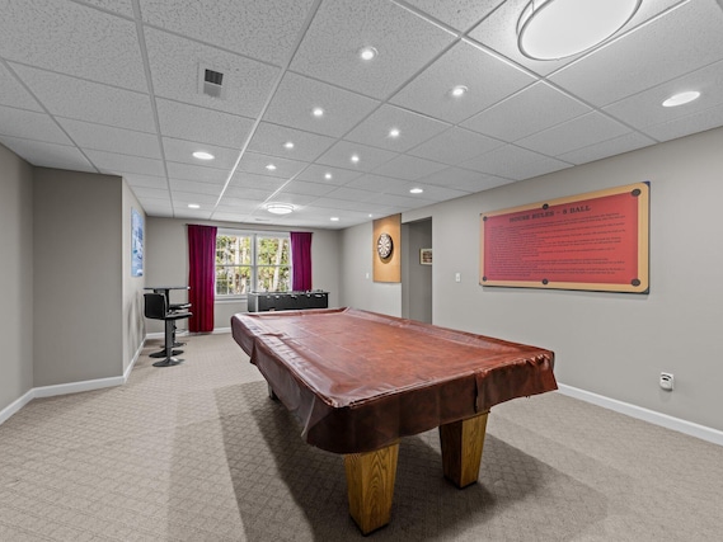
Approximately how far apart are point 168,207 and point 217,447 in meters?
4.39

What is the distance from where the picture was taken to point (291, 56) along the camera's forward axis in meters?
1.59

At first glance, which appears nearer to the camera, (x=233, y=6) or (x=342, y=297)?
(x=233, y=6)

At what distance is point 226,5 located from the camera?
1288mm

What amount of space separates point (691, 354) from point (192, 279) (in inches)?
280

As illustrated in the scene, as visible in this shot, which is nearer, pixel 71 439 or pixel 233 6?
pixel 233 6

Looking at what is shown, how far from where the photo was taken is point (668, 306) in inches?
104

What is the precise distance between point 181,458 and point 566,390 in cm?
348

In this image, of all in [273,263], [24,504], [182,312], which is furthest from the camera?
[273,263]

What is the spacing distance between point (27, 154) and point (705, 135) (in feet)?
18.2

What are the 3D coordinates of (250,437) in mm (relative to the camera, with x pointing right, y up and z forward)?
(-840, -1267, 2489)

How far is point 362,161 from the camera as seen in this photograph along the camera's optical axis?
315 centimetres

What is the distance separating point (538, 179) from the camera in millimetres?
3614

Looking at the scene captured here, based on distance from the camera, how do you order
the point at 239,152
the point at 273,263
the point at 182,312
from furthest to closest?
the point at 273,263, the point at 182,312, the point at 239,152

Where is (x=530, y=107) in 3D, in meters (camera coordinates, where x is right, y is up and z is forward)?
(1.08, 1.04, 2.09)

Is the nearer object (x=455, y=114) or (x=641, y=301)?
(x=455, y=114)

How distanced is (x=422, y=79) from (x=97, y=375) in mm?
4193

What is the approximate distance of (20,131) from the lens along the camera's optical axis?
2.41m

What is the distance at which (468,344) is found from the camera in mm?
2255

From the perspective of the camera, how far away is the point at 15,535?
154 centimetres

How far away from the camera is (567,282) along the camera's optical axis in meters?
3.30

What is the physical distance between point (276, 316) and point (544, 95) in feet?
9.89

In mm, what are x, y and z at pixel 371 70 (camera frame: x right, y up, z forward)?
(54, 1044, 1701)
